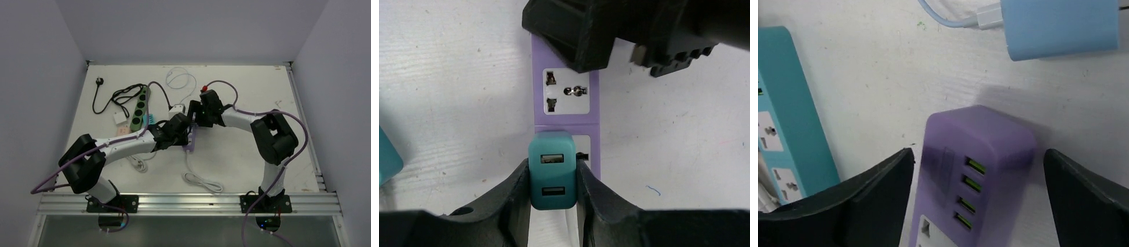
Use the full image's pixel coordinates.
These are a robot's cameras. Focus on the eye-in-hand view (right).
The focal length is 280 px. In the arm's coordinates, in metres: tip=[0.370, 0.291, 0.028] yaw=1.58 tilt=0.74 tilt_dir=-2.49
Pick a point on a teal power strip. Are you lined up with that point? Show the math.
Teal power strip: at (777, 118)
Spot straight below the gripper: (978, 155)
Offset right in the image ~ -0.166 m
Offset up in the image ~ 0.000 m
Image right, in the arm's axes = (cos(yaw), sin(yaw)) = (cos(1.58), sin(1.58)) = (-0.009, 1.000)
Image up, in the arm's axes = (-sin(yaw), cos(yaw)) = (-1.000, -0.009)
Move = offset right * image right + offset up * image up = -0.166 * (-0.009, 1.000) + 0.000 * (-1.000, -0.009) = (0.001, -0.166) m
Target = tip + move = (0.370, 0.291) + (0.001, -0.166) = (0.371, 0.125) m
Distance to move = sqrt(0.001**2 + (-0.166)**2) = 0.166 m
Lined up (within 0.02 m)? 0.166 >= 0.02, so no
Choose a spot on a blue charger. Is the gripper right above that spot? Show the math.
Blue charger: at (1062, 6)
Spot straight below the gripper: (978, 155)
Offset right in the image ~ 0.040 m
Offset up in the image ~ 0.071 m
Image right, in the arm's axes = (cos(yaw), sin(yaw)) = (cos(1.58), sin(1.58)) = (-0.009, 1.000)
Image up, in the arm's axes = (-sin(yaw), cos(yaw)) = (-1.000, -0.009)
Move = offset right * image right + offset up * image up = 0.040 * (-0.009, 1.000) + 0.071 * (-1.000, -0.009) = (-0.071, 0.039) m
Target = tip + move = (0.370, 0.291) + (-0.071, 0.039) = (0.299, 0.330) m
Distance to move = sqrt((-0.071)**2 + 0.039**2) = 0.081 m
Lined up (within 0.02 m)? 0.081 >= 0.02, so no
